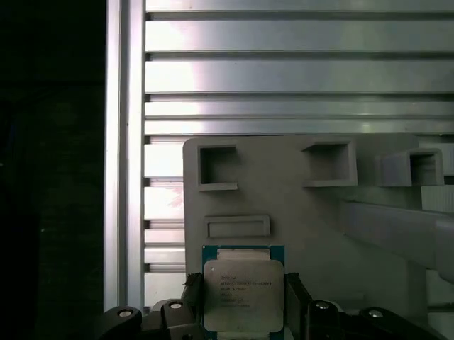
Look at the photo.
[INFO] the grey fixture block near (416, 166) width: 0.03 meters
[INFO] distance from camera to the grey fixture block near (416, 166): 0.24 meters
